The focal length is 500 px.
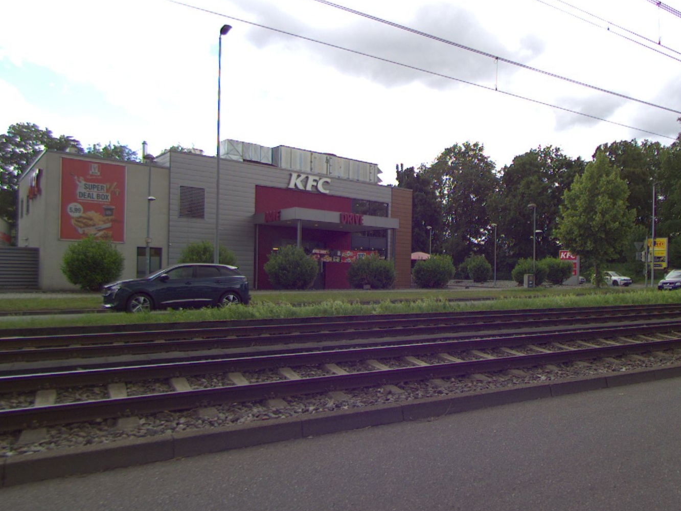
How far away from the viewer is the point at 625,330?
1021 cm

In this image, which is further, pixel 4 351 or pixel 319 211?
pixel 319 211

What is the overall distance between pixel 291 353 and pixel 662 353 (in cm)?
577

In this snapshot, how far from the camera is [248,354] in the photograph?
7337mm

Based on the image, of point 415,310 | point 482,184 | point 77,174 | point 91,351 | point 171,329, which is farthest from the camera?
point 482,184

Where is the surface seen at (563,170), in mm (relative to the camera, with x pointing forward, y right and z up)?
(65625, 29844, 10964)

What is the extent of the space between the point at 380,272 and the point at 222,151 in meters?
13.2

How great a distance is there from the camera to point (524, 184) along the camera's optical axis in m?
69.2

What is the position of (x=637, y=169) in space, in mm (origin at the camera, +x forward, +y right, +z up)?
(66083, 40513, 11335)

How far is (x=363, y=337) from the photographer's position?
8511 millimetres

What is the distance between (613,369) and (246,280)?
12625mm

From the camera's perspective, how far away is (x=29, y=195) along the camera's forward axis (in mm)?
30390

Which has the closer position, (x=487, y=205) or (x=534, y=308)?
(x=534, y=308)

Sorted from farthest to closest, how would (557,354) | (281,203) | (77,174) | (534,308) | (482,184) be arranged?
(482,184), (281,203), (77,174), (534,308), (557,354)

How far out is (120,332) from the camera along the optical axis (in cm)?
922

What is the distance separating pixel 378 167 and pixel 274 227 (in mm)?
11945

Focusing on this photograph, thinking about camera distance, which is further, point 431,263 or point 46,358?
point 431,263

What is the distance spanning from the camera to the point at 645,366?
6.48 meters

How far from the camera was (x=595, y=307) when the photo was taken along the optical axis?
50.3 ft

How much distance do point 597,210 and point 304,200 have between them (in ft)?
67.2

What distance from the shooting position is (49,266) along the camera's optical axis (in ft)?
87.2

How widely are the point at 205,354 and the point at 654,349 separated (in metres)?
7.01

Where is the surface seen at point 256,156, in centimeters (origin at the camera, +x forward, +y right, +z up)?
(3528, -567, 654)
